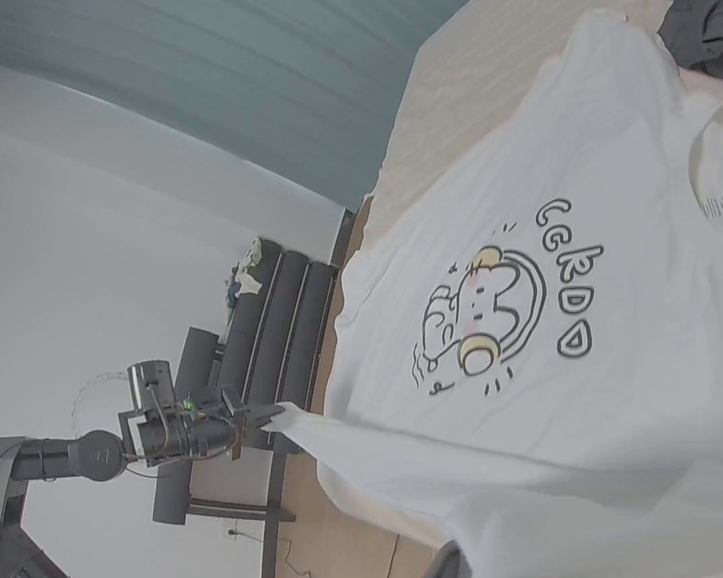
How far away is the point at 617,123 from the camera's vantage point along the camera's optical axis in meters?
0.276

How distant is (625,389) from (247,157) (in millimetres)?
2448

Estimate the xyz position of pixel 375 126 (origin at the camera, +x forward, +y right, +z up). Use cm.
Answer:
(196.9, 4.1, 91.3)

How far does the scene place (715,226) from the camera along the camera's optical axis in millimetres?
162

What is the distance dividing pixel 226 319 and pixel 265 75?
1330 mm

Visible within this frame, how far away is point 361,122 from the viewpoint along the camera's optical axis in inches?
77.22

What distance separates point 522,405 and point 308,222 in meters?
2.297

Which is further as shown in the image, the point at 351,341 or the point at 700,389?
the point at 351,341

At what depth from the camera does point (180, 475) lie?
154.0 cm

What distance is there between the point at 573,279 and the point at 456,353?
146mm

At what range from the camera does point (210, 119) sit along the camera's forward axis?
6.638 ft

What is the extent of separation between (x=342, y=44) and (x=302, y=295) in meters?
1.379

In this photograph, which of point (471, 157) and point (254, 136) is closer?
point (471, 157)

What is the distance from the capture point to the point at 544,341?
258 millimetres

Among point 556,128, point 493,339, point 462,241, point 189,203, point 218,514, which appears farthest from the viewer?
point 189,203

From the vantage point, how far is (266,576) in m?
1.680

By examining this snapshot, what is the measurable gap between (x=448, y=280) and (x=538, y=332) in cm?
17.0

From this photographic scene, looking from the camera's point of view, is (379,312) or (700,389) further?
(379,312)

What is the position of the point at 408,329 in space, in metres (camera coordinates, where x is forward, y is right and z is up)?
(0.462, 0.061, -0.053)

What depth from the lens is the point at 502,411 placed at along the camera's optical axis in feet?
0.883

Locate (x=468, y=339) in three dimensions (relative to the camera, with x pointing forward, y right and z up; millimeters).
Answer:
(351, 110, -51)

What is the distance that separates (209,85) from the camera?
183.1 centimetres

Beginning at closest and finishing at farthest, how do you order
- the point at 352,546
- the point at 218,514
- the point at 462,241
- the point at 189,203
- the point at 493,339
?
the point at 493,339 < the point at 462,241 < the point at 352,546 < the point at 218,514 < the point at 189,203
